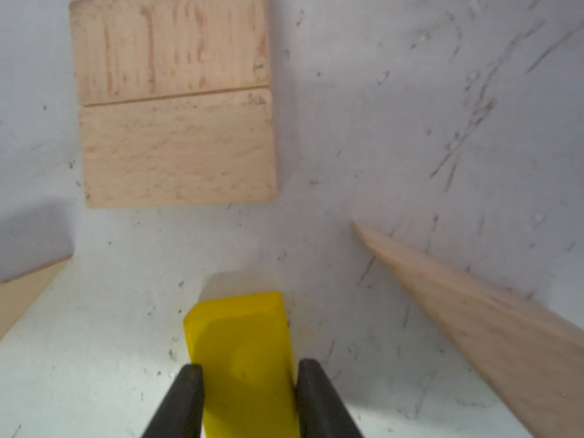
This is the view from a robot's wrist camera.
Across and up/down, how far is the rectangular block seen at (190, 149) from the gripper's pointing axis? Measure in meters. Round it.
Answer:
Move 0.02 meters to the left and 0.06 meters up.
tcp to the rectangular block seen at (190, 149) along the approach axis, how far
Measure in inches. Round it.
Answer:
1 inch more.
